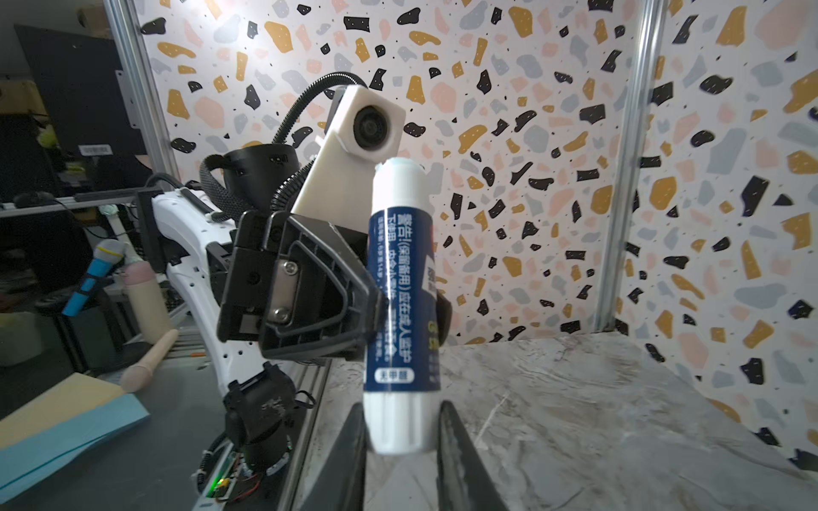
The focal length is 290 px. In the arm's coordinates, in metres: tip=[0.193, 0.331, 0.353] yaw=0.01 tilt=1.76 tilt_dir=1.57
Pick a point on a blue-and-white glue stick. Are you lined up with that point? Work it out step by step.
Blue-and-white glue stick: at (401, 378)
Where the gripper would land if it went straight down: (399, 416)
Error right in the image ≈ 0.002 m
Error up in the image ≈ -0.006 m, ignoring height (the point only appears above the landing spot because of the viewpoint)
Image right, in the arm's axes = (cos(yaw), sin(yaw)) = (cos(0.01), sin(0.01)) = (1.000, 0.010)
Image up, in the arm's axes = (-sin(yaw), cos(yaw)) = (-0.010, 1.000)
Move = error right · image right + error up · image up = 0.002 · (1.000, 0.010) + (-0.006) · (-0.010, 1.000) = (0.002, -0.006) m
Target = tip + move = (0.193, 0.331) + (0.002, -0.006) = (0.195, 0.325) m
Length of the move = √(0.002² + (-0.006)²) = 0.006 m
Lined up (within 0.02 m)? 0.006 < 0.02, so yes
